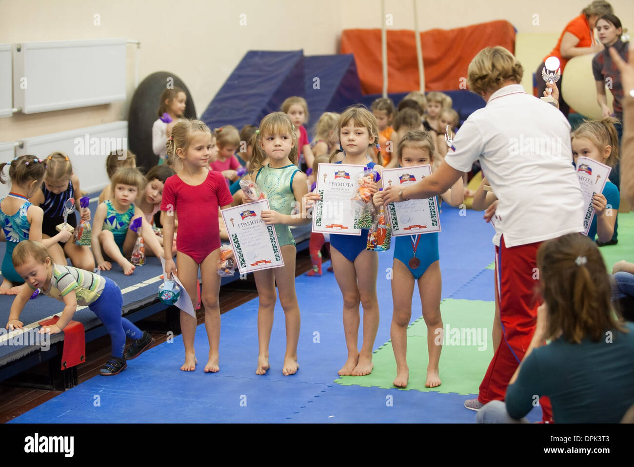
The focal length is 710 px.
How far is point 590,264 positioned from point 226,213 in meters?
2.31

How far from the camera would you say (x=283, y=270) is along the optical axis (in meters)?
4.16

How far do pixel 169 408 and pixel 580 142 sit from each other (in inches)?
107

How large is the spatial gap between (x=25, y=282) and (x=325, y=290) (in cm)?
234

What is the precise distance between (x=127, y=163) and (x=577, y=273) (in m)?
4.30

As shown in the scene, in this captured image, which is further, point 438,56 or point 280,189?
point 438,56

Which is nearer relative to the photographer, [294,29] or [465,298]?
[465,298]

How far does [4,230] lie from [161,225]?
158 cm

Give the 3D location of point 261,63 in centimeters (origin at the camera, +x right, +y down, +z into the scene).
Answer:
(-81, -245, 1030)

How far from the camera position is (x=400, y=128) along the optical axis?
24.9 feet

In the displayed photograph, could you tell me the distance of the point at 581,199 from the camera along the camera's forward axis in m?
3.11

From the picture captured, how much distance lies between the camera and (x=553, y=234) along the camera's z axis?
9.96 feet

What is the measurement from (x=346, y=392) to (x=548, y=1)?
36.5 ft

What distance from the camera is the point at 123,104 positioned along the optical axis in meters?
8.50

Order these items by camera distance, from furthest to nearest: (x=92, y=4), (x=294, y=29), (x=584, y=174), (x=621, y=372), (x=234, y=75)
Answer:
(x=294, y=29) → (x=234, y=75) → (x=92, y=4) → (x=584, y=174) → (x=621, y=372)

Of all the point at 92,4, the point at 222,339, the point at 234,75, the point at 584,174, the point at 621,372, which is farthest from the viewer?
the point at 234,75

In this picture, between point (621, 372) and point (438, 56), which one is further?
point (438, 56)

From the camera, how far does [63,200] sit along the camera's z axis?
16.8 ft

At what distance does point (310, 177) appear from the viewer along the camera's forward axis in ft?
21.6

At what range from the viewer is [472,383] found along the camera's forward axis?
3.95 m

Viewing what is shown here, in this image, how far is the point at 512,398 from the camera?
2.44m

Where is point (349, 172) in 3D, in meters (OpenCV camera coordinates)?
(0.18, -0.34, 3.96)

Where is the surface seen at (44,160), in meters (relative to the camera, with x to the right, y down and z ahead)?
(-1.92, -0.51, 5.02)
